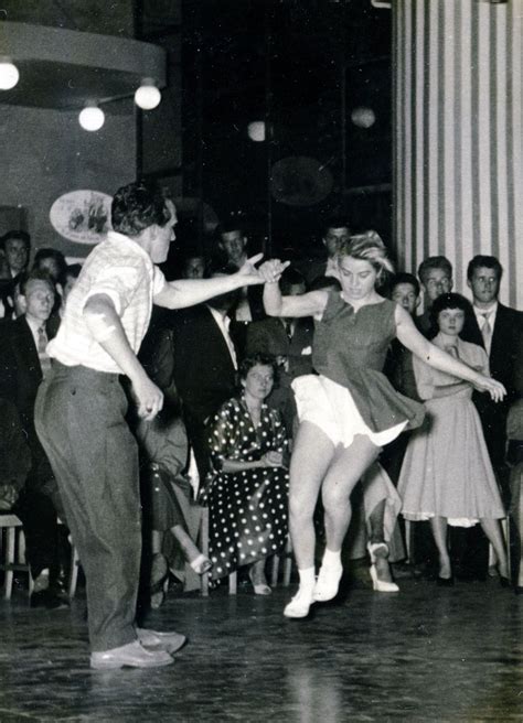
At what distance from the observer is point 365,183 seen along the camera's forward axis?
1324 cm

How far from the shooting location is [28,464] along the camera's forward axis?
673cm

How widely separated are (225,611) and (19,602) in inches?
43.2

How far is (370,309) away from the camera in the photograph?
18.5ft

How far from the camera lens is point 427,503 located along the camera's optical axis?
7230 millimetres

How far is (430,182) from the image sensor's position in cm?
859

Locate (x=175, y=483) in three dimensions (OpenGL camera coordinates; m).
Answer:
(-0.44, -0.63, -6.77)

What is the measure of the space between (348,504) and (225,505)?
5.05 feet

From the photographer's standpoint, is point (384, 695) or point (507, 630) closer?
point (384, 695)

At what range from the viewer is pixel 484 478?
7.21m

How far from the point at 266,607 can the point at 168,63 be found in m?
9.24

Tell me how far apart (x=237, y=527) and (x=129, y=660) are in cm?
219

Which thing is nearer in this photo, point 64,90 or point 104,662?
point 104,662

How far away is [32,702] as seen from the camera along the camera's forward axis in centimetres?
425

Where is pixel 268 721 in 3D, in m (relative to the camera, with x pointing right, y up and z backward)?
(0.02, -1.08, -3.96)

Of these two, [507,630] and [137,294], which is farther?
[507,630]

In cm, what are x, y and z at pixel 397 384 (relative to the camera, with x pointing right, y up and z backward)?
(77, -13, -741)

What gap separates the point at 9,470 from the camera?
22.1 feet

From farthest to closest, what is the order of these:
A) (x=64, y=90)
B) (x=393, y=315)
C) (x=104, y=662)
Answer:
(x=64, y=90) → (x=393, y=315) → (x=104, y=662)

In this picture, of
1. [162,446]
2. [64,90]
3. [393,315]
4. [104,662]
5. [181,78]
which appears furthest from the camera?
[181,78]

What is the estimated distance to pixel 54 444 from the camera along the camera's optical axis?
466 cm

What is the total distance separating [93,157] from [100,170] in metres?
0.15

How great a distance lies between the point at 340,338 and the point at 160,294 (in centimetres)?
97
